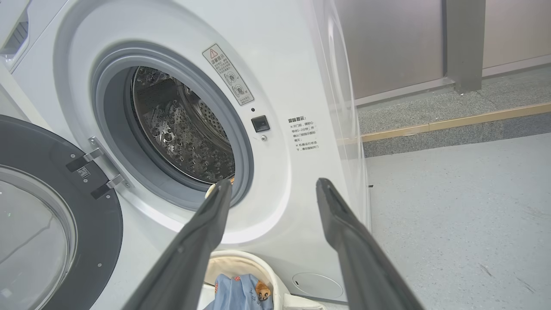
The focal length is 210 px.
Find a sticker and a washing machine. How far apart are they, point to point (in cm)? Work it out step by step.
Sticker: pixel (213, 54), depth ≈ 26.8 cm
Washing machine: pixel (259, 124), depth ≈ 30.2 cm
Difference across the image ≈ 10.1 cm
Depth difference = 30.2 - 26.8 = 3.4 cm
Distance = sqrt(difference across the image^2 + depth difference^2) = sqrt(10.1^2 + 3.4^2) = 10.7 cm
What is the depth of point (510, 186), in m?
0.60
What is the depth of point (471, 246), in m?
0.51
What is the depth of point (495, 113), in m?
0.72
